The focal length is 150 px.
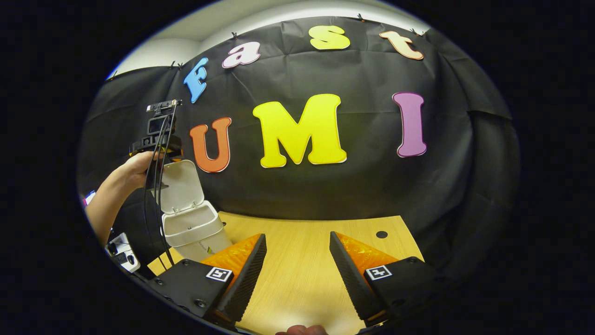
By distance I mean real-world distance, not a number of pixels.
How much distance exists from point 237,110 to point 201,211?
518 millimetres

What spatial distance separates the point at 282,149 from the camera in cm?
58.6

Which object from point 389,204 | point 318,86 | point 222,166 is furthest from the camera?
point 222,166

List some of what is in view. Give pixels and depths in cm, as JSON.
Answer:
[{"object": "bin", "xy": [195, 232], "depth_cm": 30.3}]

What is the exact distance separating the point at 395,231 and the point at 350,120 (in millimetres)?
586

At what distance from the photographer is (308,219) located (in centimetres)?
70.3

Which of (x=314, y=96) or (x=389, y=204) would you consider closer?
(x=314, y=96)

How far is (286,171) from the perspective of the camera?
612 millimetres

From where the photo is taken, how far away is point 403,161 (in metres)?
0.490

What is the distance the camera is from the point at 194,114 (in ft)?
2.091

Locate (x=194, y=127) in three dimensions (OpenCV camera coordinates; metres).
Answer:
(-0.590, -0.285, 0.656)

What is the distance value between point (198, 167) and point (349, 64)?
0.972m

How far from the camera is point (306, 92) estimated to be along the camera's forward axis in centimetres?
51.1

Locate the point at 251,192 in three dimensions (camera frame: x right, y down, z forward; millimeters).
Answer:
(-229, 115, 693)

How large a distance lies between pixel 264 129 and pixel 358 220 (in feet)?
2.156

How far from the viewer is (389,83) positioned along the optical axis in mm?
427

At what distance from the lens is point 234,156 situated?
64.7cm

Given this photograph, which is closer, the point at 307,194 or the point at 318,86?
the point at 318,86
